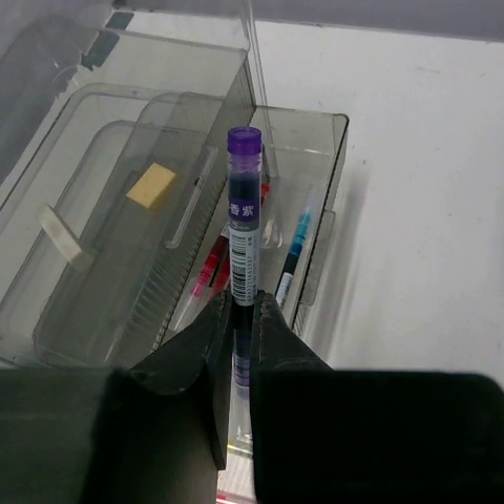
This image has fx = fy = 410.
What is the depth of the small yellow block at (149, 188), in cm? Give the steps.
Physical size ≈ 3.2 cm
Opposite edges: (140, 204), (163, 167)
Apparent size = √((163 − 140)² + (204 − 167)²) = 44 px
Depth = focal length × physical size / apparent size = 410 × 3.2 / 44 = 29.8 cm
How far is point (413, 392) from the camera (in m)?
0.033
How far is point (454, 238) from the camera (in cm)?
37.4
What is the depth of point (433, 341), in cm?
34.1
